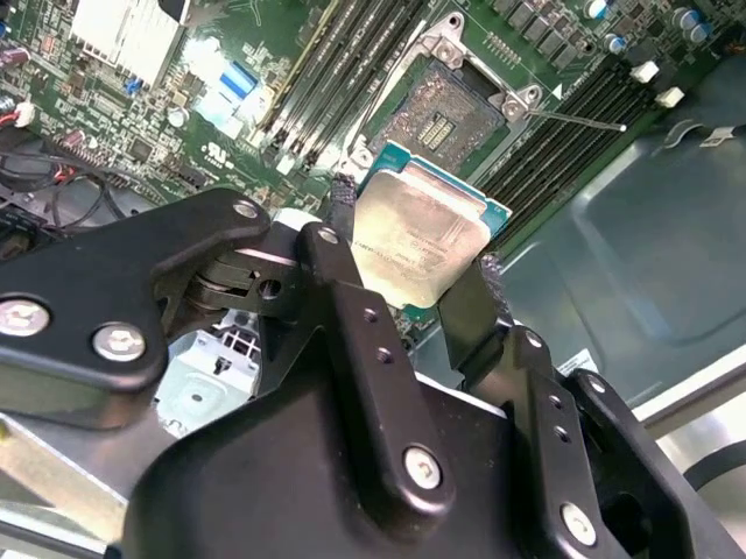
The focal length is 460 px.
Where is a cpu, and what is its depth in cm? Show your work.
Pixel: (426, 227)
Endpoints: (356, 200), (467, 267)
Size in pixels = √((467 - 356)² + (267 - 200)²) = 130 px
Physical size ≈ 4.2 cm
Distance = focal length · physical size / size in pixels = 460 · 4.2 / 130 = 14.9 cm
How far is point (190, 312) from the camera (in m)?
0.10
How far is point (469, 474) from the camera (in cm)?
7.4
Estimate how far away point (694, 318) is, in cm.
17.4
